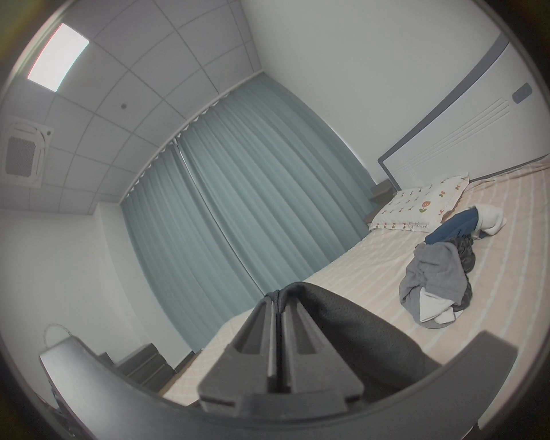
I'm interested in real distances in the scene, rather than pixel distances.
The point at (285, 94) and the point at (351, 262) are 2065 mm apart.
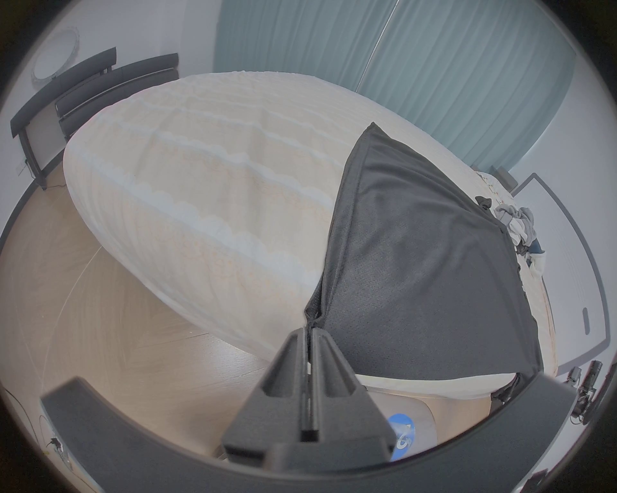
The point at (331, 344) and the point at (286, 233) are 79 mm apart.
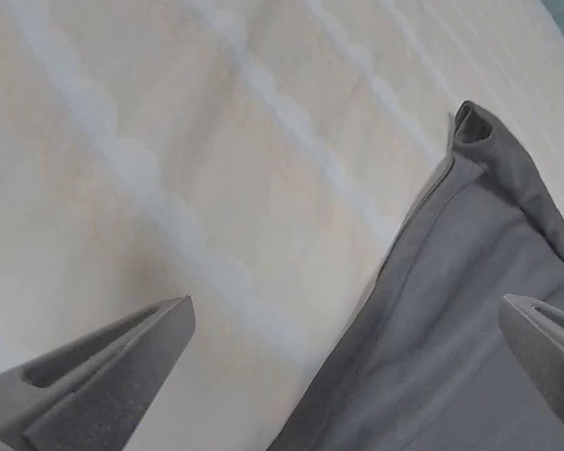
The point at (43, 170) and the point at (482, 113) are 270 mm apart.
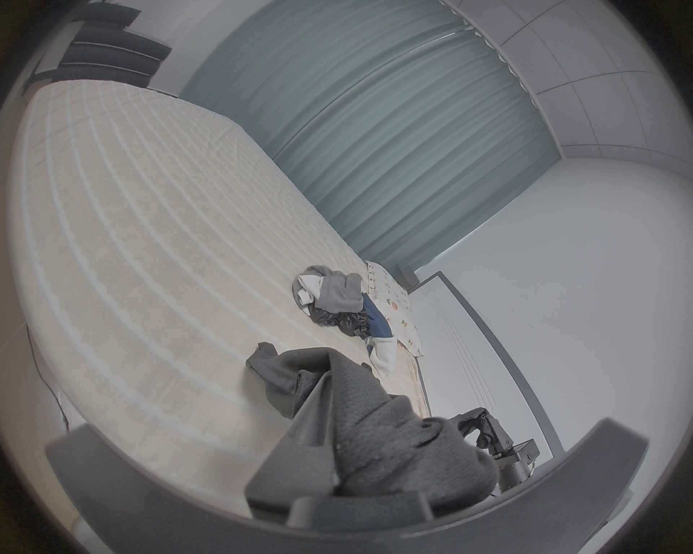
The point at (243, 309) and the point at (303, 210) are 857 mm apart.
